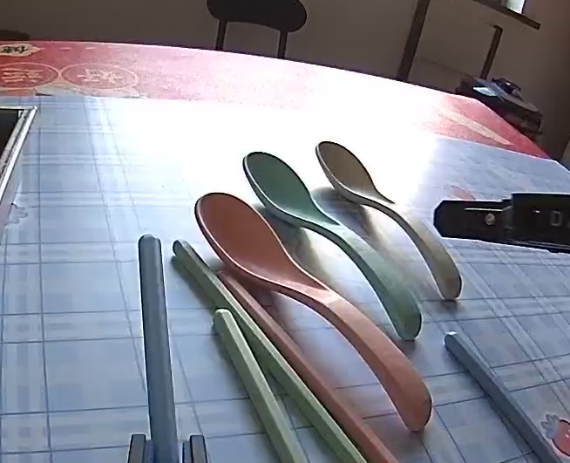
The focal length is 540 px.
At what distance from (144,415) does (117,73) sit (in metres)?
0.395

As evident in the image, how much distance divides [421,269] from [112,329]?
185 mm

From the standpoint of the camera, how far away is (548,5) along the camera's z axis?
168.4cm

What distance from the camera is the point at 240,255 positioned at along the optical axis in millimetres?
248

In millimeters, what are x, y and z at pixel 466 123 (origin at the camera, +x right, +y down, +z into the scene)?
(243, -146, 675)

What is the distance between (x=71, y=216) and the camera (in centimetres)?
26.0

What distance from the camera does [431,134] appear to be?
1.861 feet

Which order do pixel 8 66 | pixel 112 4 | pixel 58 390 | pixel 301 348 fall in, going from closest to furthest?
pixel 58 390 < pixel 301 348 < pixel 8 66 < pixel 112 4

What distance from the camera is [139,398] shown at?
0.175 meters

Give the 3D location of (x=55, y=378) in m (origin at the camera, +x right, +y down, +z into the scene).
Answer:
(-0.080, 0.051, 0.171)

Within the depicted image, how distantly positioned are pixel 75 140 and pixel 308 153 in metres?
0.174

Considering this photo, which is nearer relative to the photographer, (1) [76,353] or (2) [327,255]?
(1) [76,353]

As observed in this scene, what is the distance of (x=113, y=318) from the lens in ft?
0.677

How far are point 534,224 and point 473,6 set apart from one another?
166.4 centimetres

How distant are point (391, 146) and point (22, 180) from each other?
1.080 feet

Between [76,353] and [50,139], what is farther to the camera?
[50,139]

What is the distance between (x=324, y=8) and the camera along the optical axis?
1.417 meters

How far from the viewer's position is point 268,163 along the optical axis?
32.7 centimetres

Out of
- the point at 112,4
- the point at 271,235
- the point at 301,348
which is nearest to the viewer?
the point at 301,348

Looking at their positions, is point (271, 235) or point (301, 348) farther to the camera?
point (271, 235)

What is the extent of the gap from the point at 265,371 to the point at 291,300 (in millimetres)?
52

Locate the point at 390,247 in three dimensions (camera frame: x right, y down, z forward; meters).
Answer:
(0.064, 0.008, 0.321)

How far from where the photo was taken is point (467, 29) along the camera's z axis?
5.317 ft
